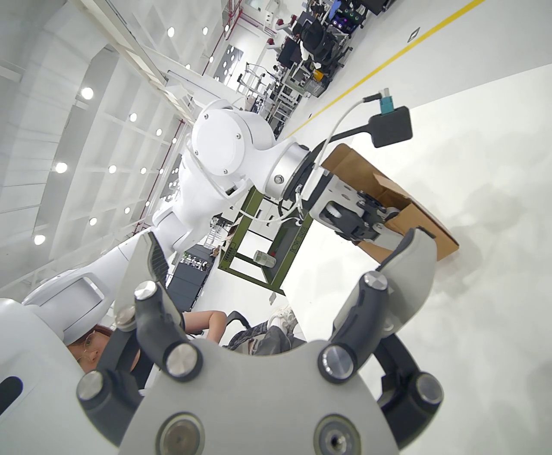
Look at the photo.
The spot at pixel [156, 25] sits 149.9 inches from the camera.
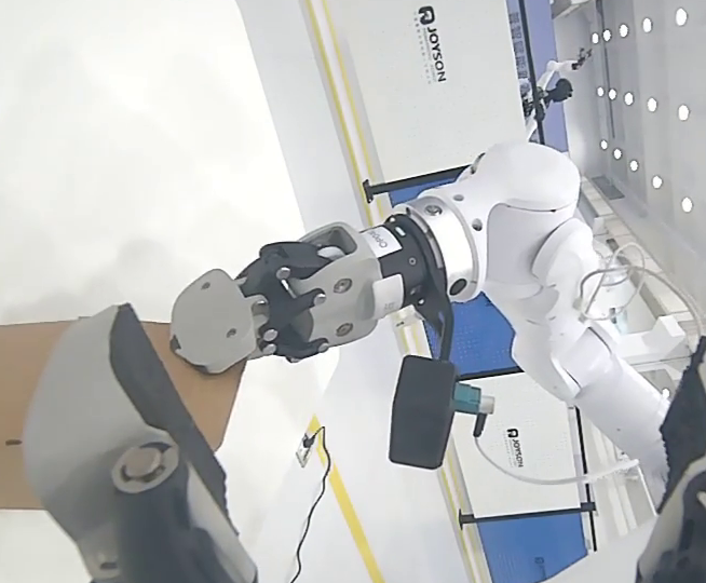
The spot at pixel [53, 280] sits 16.5 inches from the camera.
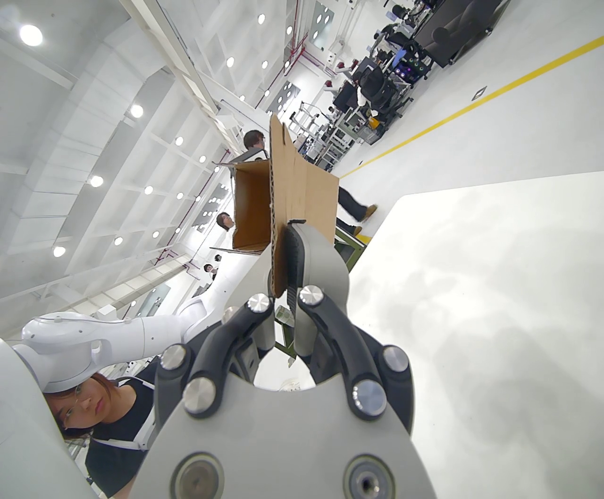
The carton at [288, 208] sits 5.0 inches from the camera.
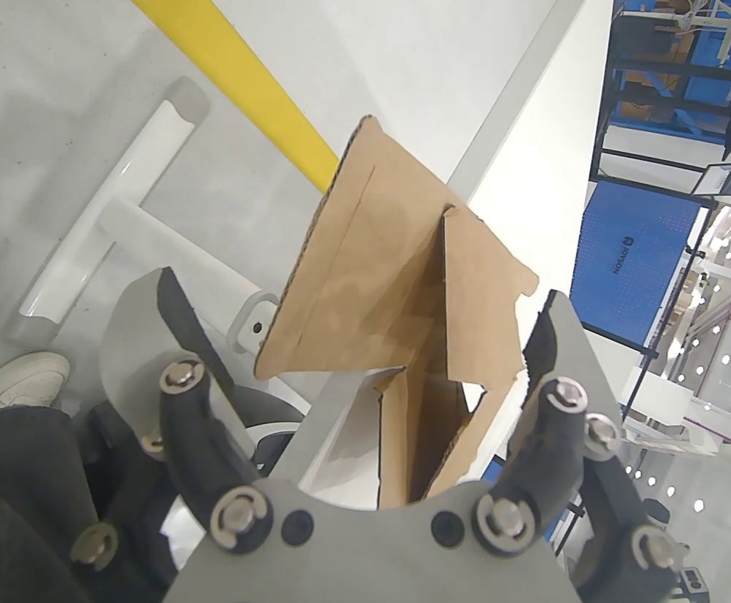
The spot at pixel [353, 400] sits 5.9 inches from the camera.
